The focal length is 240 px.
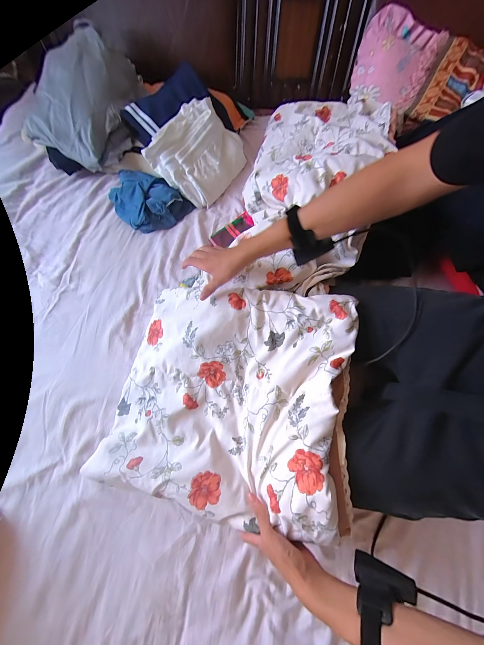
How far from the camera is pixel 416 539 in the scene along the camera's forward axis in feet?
1.47

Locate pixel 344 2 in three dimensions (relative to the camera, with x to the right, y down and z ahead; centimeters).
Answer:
(31.9, -99.4, 74.2)

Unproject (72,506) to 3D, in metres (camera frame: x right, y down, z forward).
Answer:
(-0.342, 0.373, 0.485)

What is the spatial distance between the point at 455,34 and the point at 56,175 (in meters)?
1.22

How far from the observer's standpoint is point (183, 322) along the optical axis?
1.696ft

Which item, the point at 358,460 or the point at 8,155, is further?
the point at 8,155

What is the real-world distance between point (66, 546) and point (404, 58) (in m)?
1.48

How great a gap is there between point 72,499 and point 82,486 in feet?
0.09

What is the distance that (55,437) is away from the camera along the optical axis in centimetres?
53.0

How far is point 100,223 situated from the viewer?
0.70 meters

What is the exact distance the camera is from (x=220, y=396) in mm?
487

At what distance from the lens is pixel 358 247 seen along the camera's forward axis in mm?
545

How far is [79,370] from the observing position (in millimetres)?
578

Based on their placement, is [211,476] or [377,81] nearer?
[211,476]

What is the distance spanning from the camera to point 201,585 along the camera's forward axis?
43.9 cm

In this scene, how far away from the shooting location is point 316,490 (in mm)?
336

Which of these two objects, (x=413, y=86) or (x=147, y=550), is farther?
(x=413, y=86)

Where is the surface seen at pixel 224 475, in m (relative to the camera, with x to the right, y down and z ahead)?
(-0.030, 0.269, 0.422)

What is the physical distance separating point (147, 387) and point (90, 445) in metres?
0.18

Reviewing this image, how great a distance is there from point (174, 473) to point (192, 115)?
0.84m

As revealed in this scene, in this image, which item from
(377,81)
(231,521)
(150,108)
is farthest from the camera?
(377,81)

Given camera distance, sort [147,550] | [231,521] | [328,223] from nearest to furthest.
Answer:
[328,223] < [231,521] < [147,550]

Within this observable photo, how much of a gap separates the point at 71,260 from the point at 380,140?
849mm
